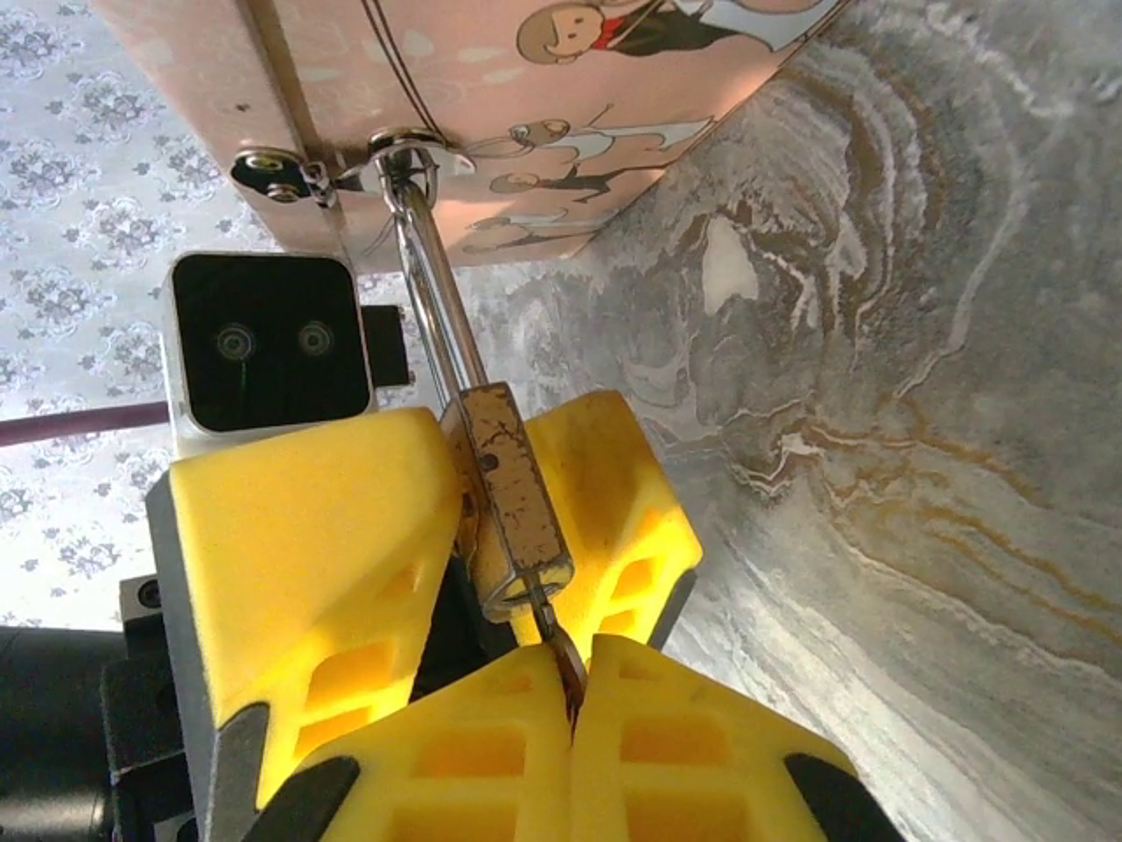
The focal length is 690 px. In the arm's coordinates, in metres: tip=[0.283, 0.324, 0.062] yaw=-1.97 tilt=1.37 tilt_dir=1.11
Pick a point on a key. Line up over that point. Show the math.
Key: pixel (561, 663)
Going straight down, the gripper lands at: (571, 681)
Gap right in the picture ~ 0.006 m
Gap up in the picture ~ 0.009 m
Picture right, in the arm's axes = (cos(yaw), sin(yaw)) = (cos(-1.97), sin(-1.97)) = (-0.389, -0.921)
Picture up, in the arm's axes = (-sin(yaw), cos(yaw)) = (0.921, -0.389)
Move = gap right * picture right + gap up * picture up = 0.006 * (-0.389, -0.921) + 0.009 * (0.921, -0.389) = (0.006, -0.009) m
Target = tip + move = (0.283, 0.324) + (0.006, -0.009) = (0.289, 0.315) m
Distance to move = sqrt(0.006**2 + (-0.009)**2) = 0.011 m
Lined up before the move (within 0.02 m)? 0.011 < 0.02, so yes
